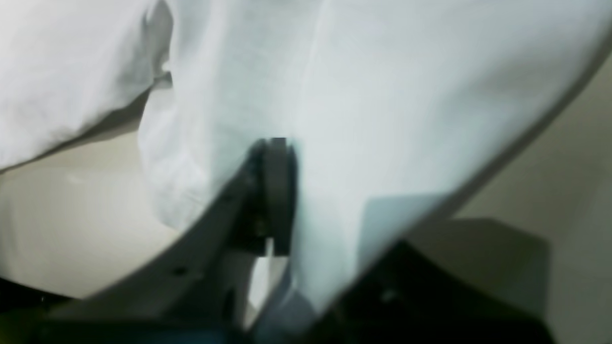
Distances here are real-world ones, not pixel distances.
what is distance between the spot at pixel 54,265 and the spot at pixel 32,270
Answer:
3.1 cm
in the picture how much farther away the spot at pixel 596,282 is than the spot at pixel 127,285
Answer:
4.7 cm
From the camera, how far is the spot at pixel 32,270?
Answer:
21.0 cm
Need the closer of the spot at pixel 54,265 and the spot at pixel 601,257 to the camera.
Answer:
the spot at pixel 601,257
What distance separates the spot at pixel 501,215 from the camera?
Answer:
11.1 cm
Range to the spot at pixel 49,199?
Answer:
19.6 cm
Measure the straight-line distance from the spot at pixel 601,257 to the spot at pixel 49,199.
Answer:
30.9 cm
